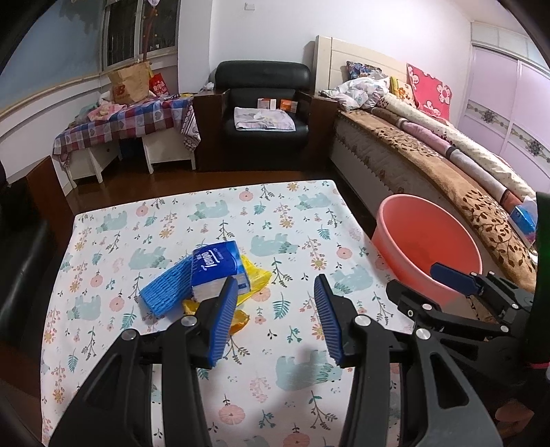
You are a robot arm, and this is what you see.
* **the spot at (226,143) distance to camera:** 123.5 centimeters
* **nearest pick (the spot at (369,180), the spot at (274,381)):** the spot at (274,381)
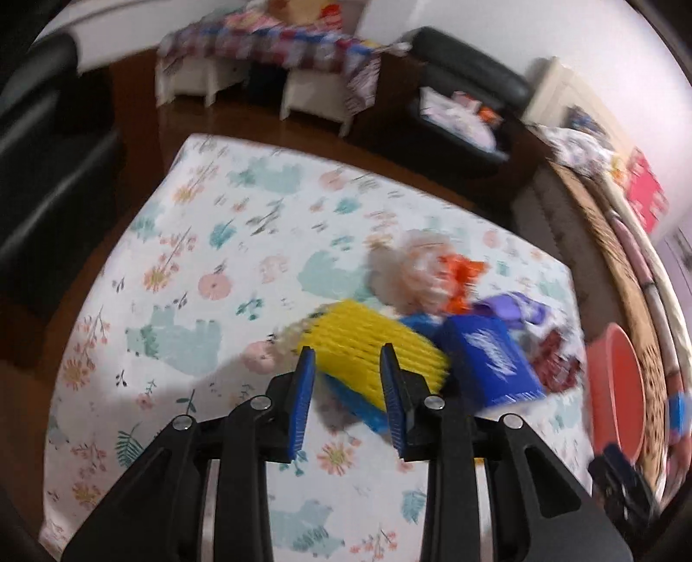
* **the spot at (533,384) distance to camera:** 12.2 centimeters
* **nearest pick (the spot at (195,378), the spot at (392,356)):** the spot at (392,356)
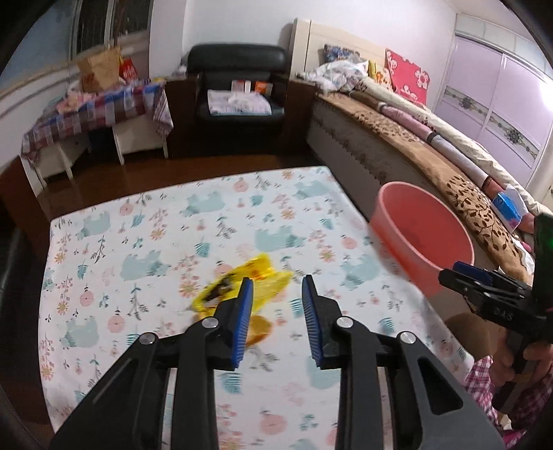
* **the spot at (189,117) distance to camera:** 104.5 centimeters
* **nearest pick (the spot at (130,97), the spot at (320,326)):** the spot at (320,326)
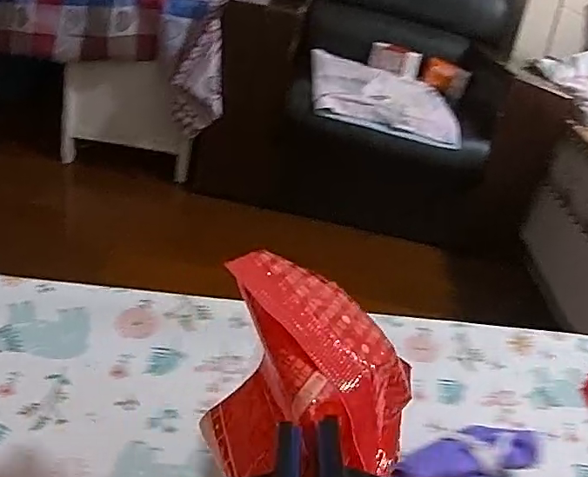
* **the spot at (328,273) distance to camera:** 127.0 centimeters
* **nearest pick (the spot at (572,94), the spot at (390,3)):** the spot at (572,94)
